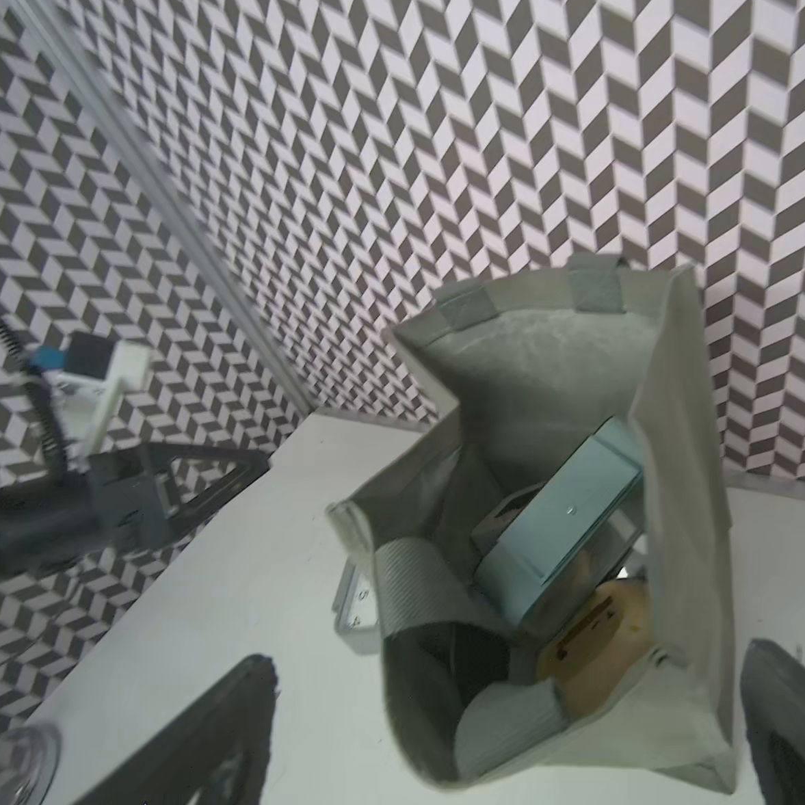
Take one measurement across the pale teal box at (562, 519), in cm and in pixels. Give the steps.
Physical size ≈ 4.0 cm
Edge pixels: (535, 496), (587, 540)
Size in the image = √((587 - 535)² + (540 - 496)²) = 68 px
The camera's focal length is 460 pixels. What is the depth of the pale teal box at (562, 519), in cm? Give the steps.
Depth = focal length × physical size / size in the image = 460 × 4.0 / 68 = 27.1 cm
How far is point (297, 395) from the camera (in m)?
0.896
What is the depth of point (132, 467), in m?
0.299
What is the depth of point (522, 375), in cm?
39.6
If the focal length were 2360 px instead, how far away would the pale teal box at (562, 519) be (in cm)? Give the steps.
Depth = focal length × physical size / size in the image = 2360 × 4.0 / 68 = 138.8 cm
